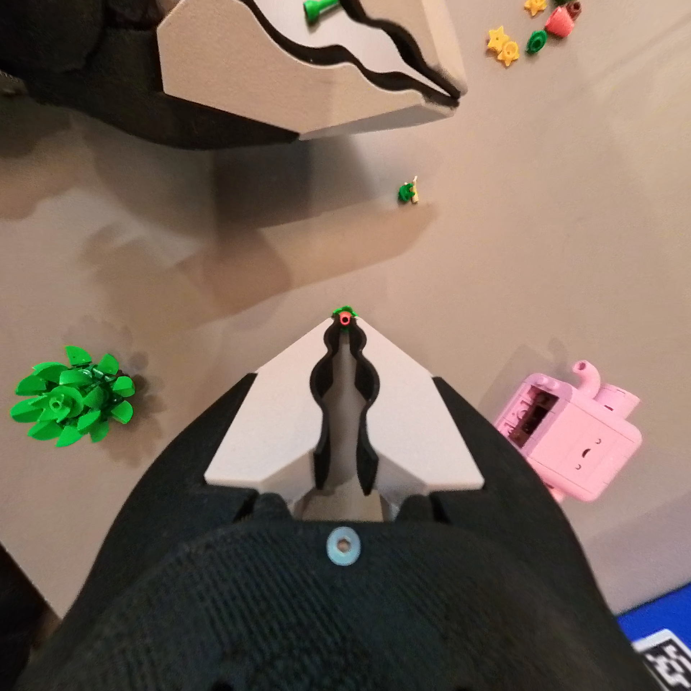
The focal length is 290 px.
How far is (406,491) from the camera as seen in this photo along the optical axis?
0.07 m

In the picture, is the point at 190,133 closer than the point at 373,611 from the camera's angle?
No

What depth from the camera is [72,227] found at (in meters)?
0.15

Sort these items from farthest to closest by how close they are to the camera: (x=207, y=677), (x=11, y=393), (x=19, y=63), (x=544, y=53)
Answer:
(x=11, y=393)
(x=544, y=53)
(x=19, y=63)
(x=207, y=677)

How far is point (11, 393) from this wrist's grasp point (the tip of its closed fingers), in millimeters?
198

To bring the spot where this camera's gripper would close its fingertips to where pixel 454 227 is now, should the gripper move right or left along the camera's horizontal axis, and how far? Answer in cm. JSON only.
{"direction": "right", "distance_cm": 5.9}

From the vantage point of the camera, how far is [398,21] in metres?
0.08

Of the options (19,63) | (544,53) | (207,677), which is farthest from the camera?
(544,53)

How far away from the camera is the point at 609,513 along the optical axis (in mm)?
186

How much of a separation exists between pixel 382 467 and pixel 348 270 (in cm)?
11.5

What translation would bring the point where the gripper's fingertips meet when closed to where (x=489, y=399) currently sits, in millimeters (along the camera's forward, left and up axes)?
(20, -86, -47)

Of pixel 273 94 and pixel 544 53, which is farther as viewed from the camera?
pixel 544 53

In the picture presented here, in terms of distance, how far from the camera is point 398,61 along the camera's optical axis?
144mm

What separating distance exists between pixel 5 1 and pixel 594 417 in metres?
0.23

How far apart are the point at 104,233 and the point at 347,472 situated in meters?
0.19

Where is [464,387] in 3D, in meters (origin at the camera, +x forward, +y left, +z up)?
(0.172, -0.070, -0.025)

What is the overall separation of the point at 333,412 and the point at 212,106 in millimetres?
144

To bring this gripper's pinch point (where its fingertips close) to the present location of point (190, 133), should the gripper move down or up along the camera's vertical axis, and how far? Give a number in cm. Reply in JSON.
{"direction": "up", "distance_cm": 5.3}

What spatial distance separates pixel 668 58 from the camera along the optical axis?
145 millimetres

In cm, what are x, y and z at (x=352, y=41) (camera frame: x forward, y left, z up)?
(14.2, -0.3, 14.9)

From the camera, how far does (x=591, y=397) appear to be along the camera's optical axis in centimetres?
15.1

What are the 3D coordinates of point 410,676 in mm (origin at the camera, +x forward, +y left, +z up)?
(37, -8, -43)

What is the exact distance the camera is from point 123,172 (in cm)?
15.0

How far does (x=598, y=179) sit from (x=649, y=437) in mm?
156

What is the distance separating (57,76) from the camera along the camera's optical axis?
7.7cm

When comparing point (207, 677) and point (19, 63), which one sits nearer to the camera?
point (207, 677)

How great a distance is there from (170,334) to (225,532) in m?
0.14
